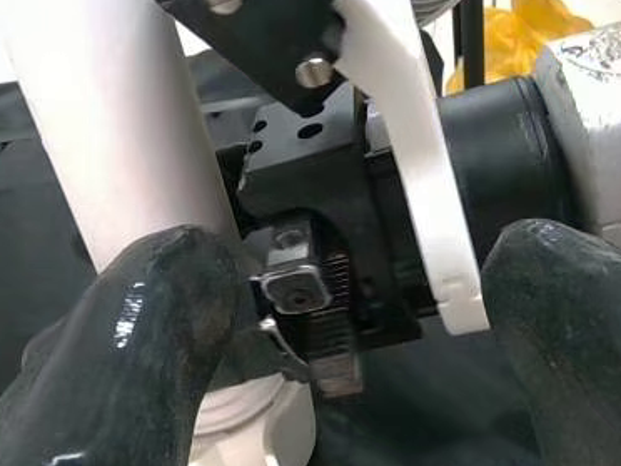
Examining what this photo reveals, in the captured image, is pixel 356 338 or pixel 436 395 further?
pixel 436 395

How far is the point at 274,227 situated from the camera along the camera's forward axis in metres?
0.144

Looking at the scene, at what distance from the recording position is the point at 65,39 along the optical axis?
125 millimetres

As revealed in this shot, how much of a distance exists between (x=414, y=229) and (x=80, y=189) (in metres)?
0.069

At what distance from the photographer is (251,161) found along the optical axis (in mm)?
148

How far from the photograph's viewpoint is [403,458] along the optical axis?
0.729 ft

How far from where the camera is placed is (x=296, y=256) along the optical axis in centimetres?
13.3

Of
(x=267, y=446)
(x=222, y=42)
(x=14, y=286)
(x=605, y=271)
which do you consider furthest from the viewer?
(x=14, y=286)

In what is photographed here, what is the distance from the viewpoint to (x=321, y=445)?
230 millimetres

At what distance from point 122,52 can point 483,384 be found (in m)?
0.171

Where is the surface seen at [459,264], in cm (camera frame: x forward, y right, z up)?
(12.8, 2.8, -0.6)

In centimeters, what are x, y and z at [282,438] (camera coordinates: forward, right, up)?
(19.7, -0.8, -5.9)

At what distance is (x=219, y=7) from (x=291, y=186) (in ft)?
0.146

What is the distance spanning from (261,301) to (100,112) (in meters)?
0.049

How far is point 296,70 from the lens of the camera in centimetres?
11.5

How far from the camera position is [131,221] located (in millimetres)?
142

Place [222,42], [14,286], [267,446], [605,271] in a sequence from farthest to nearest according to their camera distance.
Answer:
1. [14,286]
2. [267,446]
3. [222,42]
4. [605,271]

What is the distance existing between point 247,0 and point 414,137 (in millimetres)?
38

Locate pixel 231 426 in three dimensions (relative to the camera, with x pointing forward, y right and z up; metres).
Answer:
(0.186, -0.022, -0.053)

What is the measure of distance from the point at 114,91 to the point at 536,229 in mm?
83

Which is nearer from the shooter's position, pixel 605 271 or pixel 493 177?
pixel 605 271

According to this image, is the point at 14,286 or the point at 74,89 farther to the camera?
the point at 14,286

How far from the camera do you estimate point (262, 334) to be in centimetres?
14.5
